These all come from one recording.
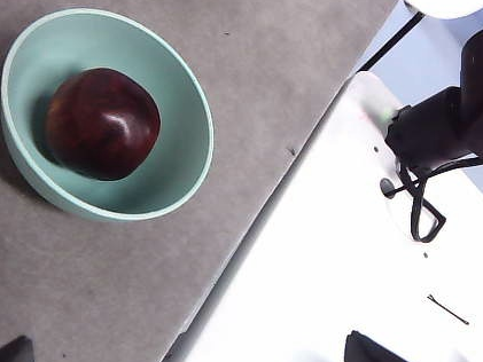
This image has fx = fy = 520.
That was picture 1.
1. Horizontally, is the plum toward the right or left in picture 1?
left
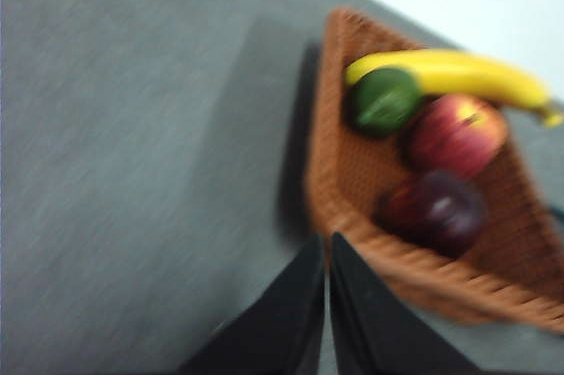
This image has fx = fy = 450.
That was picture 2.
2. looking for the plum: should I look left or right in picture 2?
right
